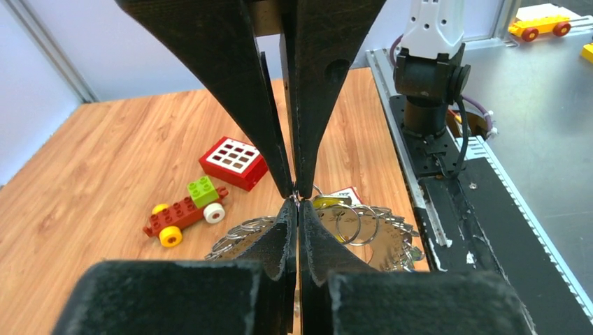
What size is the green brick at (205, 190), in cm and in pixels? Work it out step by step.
Physical size ≈ 3.1 cm
Edges: (192, 197), (213, 186)
Apparent size = √((213 - 192)² + (197 - 186)²) = 24 px
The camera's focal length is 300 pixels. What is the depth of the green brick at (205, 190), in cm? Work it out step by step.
Distance = focal length × physical size / apparent size = 300 × 3.1 / 24 = 38.8 cm
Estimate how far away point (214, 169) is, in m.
0.47
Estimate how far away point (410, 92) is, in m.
0.41
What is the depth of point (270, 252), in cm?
8.3
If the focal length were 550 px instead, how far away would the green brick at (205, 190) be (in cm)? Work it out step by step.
Distance = focal length × physical size / apparent size = 550 × 3.1 / 24 = 71.0 cm
